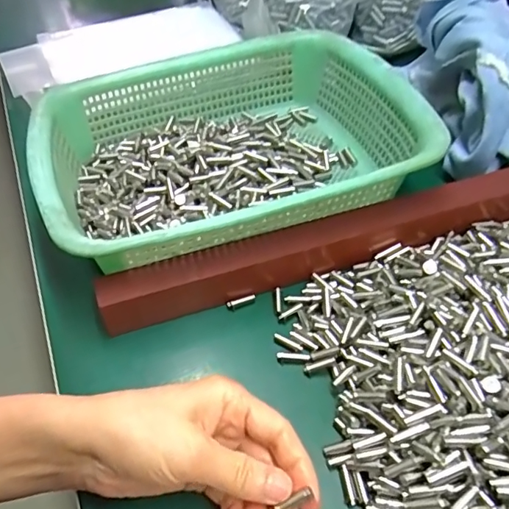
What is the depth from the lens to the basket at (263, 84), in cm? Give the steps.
Opposite edges: (33, 195), (423, 98)
Real span parallel to the image plane ≈ 33.6 cm
Span in pixels = √((423 − 33)² + (195 − 98)²) = 402 px
Focal length ≈ 480 px
Depth = focal length × real span / span in pixels = 480 × 33.6 / 402 = 40.1 cm
